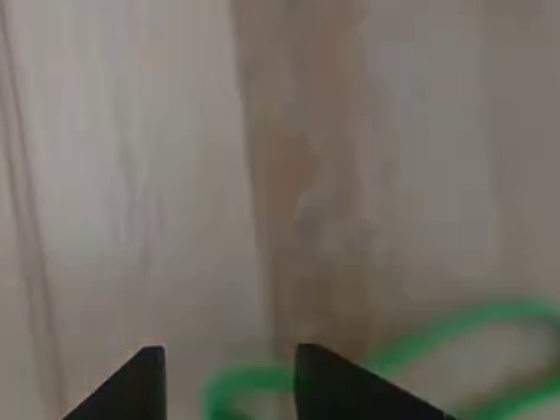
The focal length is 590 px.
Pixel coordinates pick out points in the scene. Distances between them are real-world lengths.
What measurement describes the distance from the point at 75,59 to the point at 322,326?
0.068 meters

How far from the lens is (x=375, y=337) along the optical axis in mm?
117

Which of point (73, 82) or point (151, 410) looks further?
point (73, 82)

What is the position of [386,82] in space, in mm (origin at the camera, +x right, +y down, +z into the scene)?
(19, -23, 114)

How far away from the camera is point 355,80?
0.372 feet

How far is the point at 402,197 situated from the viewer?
0.381ft

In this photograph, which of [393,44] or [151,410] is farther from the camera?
[393,44]

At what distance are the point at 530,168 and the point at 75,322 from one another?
90mm

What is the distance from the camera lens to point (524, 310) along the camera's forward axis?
0.398ft

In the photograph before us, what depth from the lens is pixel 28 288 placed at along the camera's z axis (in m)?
0.106

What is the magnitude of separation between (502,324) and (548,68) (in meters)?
0.048

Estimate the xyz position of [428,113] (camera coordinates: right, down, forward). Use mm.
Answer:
(26, -17, 116)

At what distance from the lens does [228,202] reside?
111 millimetres

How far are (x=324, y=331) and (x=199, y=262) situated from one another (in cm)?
2.8

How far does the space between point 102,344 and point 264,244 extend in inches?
1.44

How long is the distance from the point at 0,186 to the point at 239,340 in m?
0.054

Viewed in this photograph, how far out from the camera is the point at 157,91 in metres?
0.108

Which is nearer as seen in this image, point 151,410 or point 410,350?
point 151,410

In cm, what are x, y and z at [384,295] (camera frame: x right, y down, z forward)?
(1.9, 1.7, 11.7)

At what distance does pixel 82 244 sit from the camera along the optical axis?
10.7cm

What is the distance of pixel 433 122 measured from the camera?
0.116m
